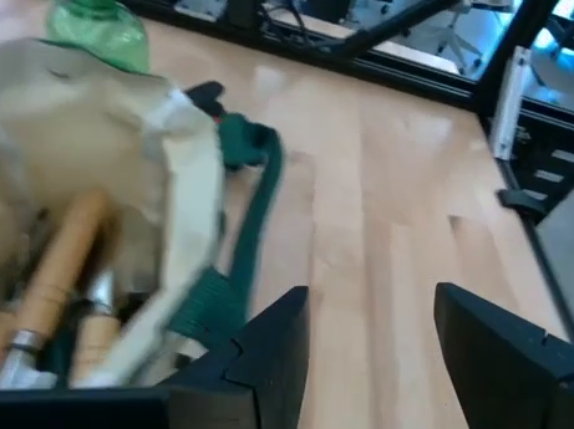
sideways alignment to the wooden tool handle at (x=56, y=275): left: 5.5 inches
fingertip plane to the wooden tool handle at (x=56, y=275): 2.9 inches
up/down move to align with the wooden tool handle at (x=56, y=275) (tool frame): down: 1.2 inches
